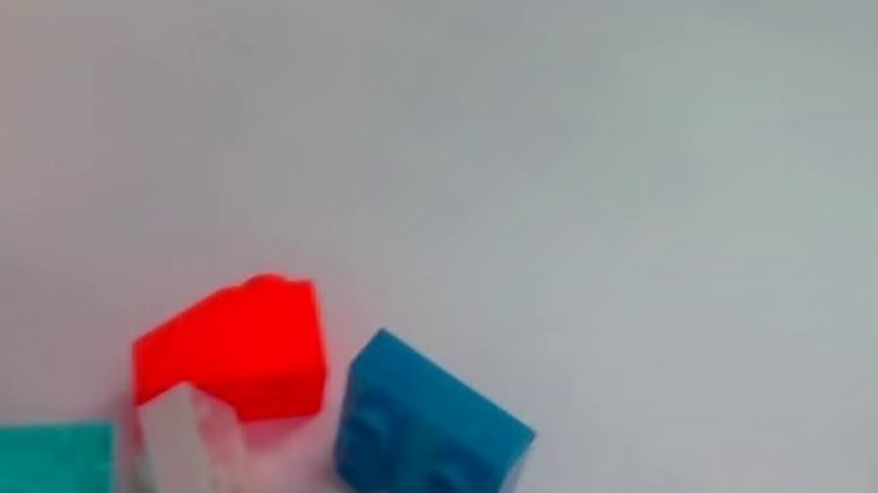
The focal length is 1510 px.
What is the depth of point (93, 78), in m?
0.30
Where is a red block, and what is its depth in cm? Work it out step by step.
Location: (247, 342)
Endpoints: (132, 354), (321, 343)
Apparent size = √((321 − 132)² + (354 − 343)²) = 189 px
Actual size ≈ 3.1 cm
Distance = focal length × actual size / apparent size = 1510 × 3.1 / 189 = 24.8 cm
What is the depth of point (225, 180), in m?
0.30
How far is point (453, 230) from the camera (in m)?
0.30
